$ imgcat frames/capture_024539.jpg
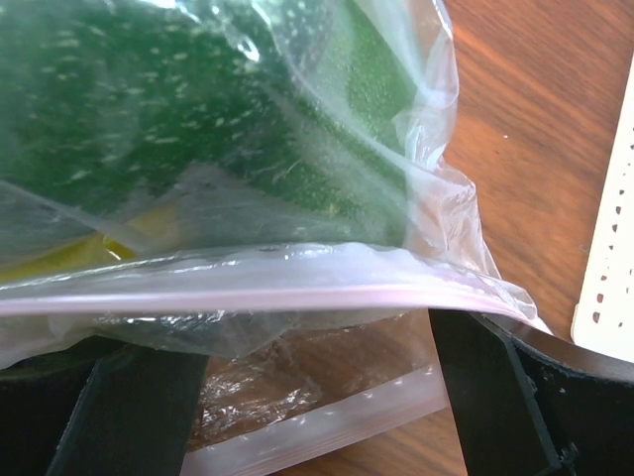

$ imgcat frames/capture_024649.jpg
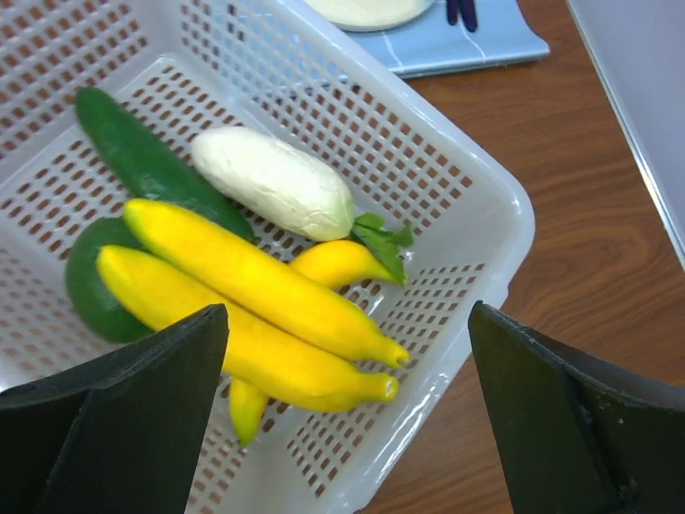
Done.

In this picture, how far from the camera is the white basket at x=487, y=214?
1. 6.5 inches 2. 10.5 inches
2
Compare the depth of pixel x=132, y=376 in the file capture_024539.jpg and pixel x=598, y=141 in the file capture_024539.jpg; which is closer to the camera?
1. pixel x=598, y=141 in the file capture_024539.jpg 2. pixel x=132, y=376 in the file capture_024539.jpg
2
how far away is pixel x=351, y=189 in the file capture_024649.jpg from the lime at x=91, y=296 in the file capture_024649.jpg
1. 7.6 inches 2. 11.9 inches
1
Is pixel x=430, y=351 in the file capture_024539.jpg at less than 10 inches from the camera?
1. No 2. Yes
2
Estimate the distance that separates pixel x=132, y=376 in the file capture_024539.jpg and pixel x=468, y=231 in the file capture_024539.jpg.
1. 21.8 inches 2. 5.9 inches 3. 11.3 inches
2
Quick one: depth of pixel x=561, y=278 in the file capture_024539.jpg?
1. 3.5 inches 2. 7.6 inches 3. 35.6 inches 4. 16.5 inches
2
